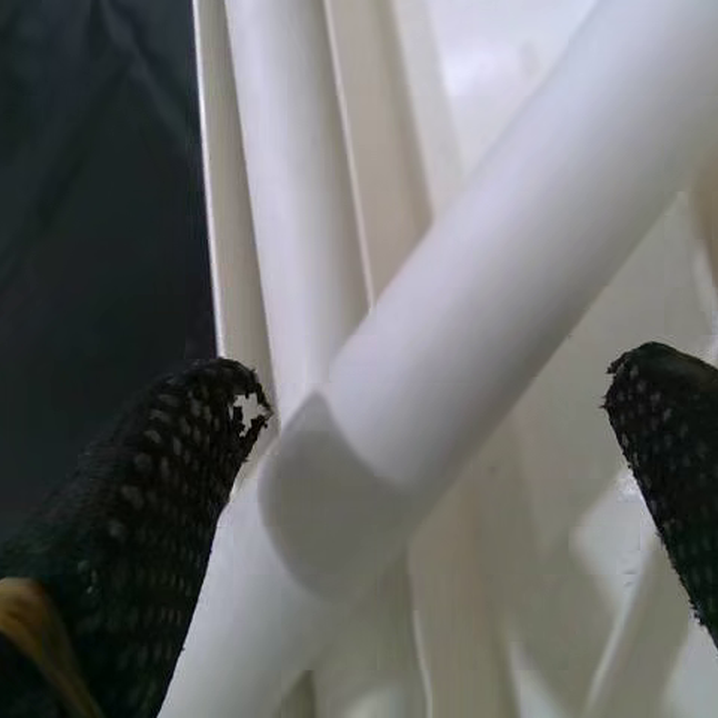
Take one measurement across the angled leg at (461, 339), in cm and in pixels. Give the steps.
Physical size ~ 3.0 cm
Endpoints: (390, 284), (525, 389)
Size in pixels = sqrt((525 - 390)**2 + (389 - 284)**2) = 171 px
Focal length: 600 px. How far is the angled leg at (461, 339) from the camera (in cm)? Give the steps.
Depth = focal length * physical size / size in pixels = 600 * 3.0 / 171 = 10.5 cm
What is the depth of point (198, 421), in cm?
8.3
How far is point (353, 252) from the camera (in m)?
0.156
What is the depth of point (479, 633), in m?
0.145
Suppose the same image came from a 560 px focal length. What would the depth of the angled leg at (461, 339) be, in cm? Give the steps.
Depth = focal length * physical size / size in pixels = 560 * 3.0 / 171 = 9.8 cm
